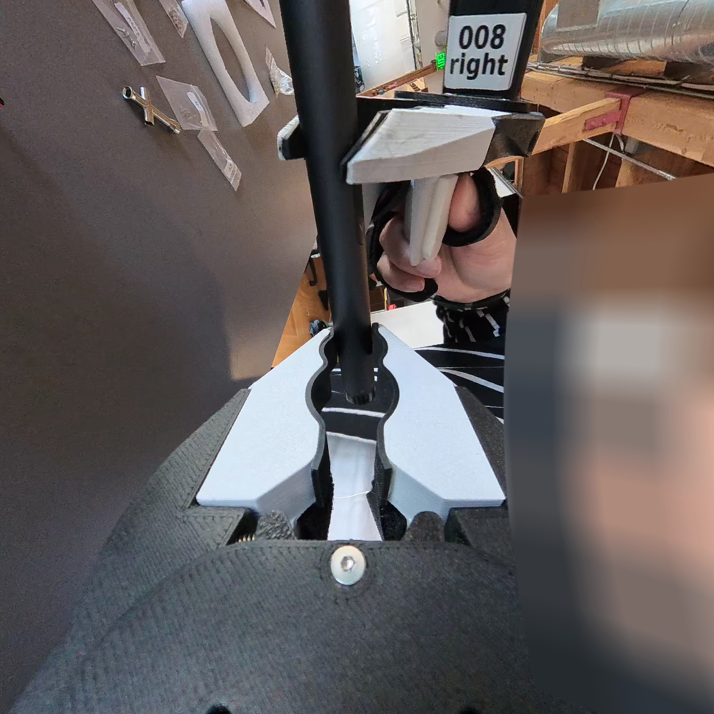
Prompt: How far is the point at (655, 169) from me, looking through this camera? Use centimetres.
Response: 224.9 cm

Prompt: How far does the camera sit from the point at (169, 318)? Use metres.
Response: 0.234 m

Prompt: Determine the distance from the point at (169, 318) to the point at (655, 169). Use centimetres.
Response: 341.2 cm

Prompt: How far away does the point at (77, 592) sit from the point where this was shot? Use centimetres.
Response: 15.1 cm

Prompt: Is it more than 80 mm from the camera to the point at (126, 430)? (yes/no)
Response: yes

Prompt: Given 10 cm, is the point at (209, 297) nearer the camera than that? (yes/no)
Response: no

